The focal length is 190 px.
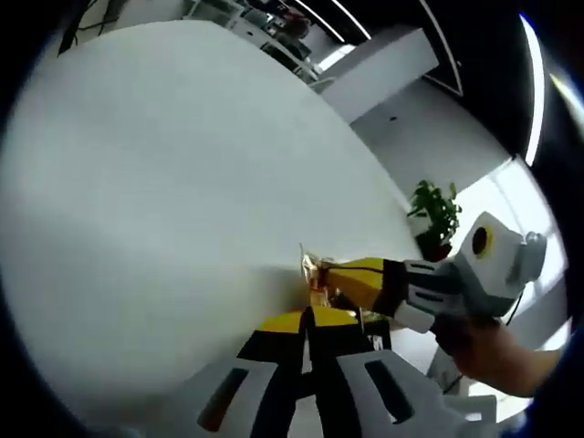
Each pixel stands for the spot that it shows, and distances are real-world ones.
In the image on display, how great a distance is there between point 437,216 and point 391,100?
3.259m

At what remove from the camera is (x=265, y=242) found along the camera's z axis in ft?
0.493

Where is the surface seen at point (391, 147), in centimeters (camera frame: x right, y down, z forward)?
(156.1, -116.4, 272.4)

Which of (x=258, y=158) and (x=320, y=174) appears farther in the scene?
(x=320, y=174)

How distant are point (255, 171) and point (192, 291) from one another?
5.06 inches

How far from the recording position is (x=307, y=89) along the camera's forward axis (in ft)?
2.273

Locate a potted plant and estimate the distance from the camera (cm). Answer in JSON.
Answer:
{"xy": [438, 214], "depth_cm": 77.4}

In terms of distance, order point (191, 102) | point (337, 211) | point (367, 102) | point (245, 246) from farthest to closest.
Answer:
1. point (367, 102)
2. point (337, 211)
3. point (191, 102)
4. point (245, 246)

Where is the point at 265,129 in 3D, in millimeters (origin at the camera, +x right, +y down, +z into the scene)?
(-42, -121, 240)

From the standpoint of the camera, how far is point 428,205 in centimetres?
82.8

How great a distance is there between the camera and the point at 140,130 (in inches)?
4.02

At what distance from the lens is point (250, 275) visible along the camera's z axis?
125mm

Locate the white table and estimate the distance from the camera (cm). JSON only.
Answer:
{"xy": [164, 182], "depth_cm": 10.6}

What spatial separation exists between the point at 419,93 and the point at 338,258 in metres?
3.933

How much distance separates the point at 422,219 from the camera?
2.810 ft

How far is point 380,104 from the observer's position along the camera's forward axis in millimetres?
3026

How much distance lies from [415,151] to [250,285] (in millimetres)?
3137

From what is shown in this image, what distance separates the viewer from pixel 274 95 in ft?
1.135

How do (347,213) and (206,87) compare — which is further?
(347,213)
